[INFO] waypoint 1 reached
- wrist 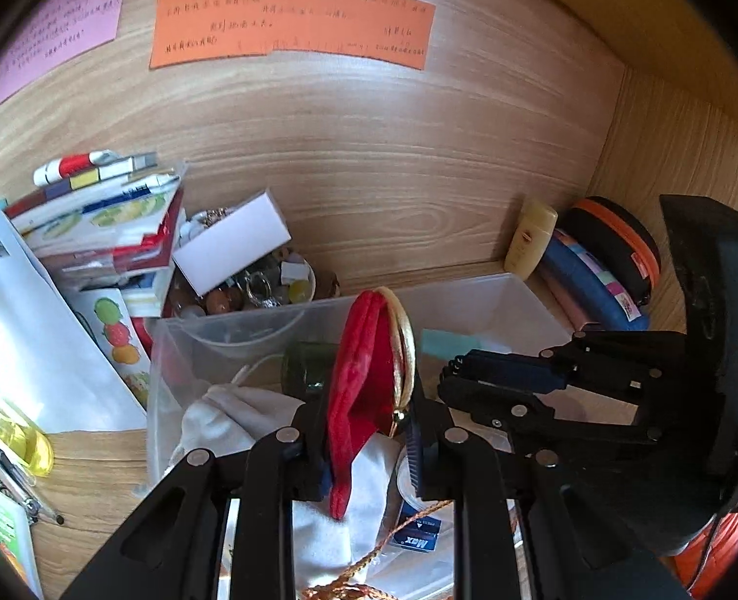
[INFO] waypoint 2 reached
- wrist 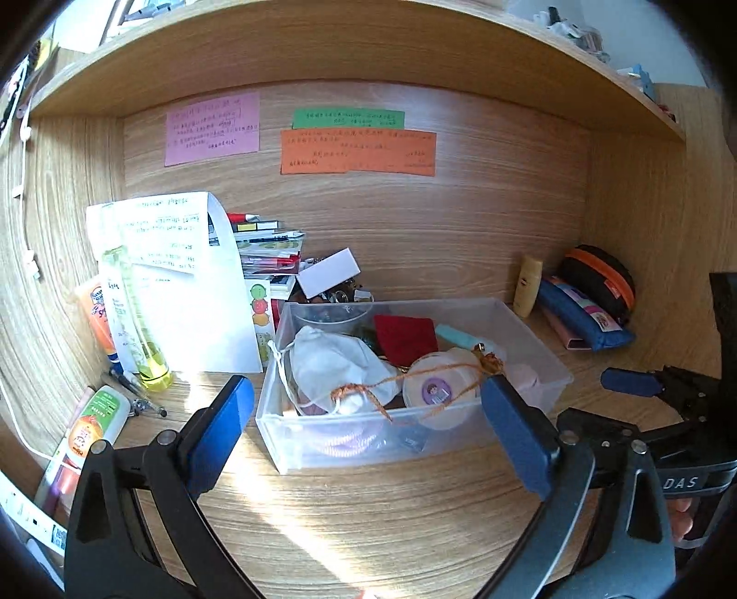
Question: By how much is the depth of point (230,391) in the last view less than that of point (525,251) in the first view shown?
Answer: 231 millimetres

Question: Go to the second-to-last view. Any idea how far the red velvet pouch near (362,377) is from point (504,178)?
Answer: 304 millimetres

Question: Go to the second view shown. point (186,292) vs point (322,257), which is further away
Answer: Point (322,257)

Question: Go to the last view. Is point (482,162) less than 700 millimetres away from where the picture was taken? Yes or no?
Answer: Yes

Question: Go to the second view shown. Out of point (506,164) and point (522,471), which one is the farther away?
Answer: Point (506,164)

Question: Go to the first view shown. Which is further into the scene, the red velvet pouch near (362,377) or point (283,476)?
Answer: The red velvet pouch near (362,377)

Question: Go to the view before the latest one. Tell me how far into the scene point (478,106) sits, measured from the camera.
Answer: 226 millimetres

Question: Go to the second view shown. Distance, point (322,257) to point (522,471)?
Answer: 366 millimetres

